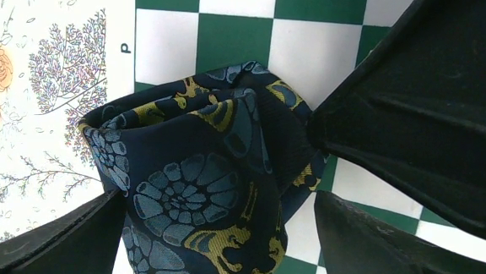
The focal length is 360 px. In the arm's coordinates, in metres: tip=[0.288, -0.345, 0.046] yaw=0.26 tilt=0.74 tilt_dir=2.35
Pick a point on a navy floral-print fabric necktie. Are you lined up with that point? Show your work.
Navy floral-print fabric necktie: at (203, 152)
Spot straight below the gripper: (219, 198)
Gap right in the picture ≈ 0.007 m, after correcting for the viewing angle (in raw pixels, the point is left of the landing spot)
Gap up in the picture ≈ 0.025 m
Picture right, in the arm's axes = (cos(yaw), sin(yaw)) = (cos(0.26), sin(0.26)) = (0.966, 0.257)
Picture up, in the arm's axes = (-sin(yaw), cos(yaw)) = (-0.257, 0.966)
Move = gap right · picture right + gap up · picture up = 0.007 · (0.966, 0.257) + 0.025 · (-0.257, 0.966) = (0.000, 0.026) m
Target = tip + move = (0.288, -0.345) + (0.000, 0.026) = (0.288, -0.319) m
Length of the move = √(0.000² + 0.026²) = 0.026 m
Lined up (within 0.02 m)? 0.026 ≥ 0.02, so no
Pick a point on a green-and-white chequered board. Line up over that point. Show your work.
Green-and-white chequered board: at (290, 7)
Spot straight below the gripper: (219, 198)
Gap right in the picture ≈ 0.018 m
Gap up in the picture ≈ 0.077 m
Picture right, in the arm's axes = (cos(yaw), sin(yaw)) = (cos(0.26), sin(0.26)) = (0.966, 0.257)
Picture up, in the arm's axes = (-sin(yaw), cos(yaw)) = (-0.257, 0.966)
Move = gap right · picture right + gap up · picture up = 0.018 · (0.966, 0.257) + 0.077 · (-0.257, 0.966) = (-0.002, 0.079) m
Target = tip + move = (0.288, -0.345) + (-0.002, 0.079) = (0.286, -0.266) m
Length of the move = √((-0.002)² + 0.079²) = 0.079 m
Lined up to begin with (within 0.02 m)? 0.079 ≥ 0.02, so no
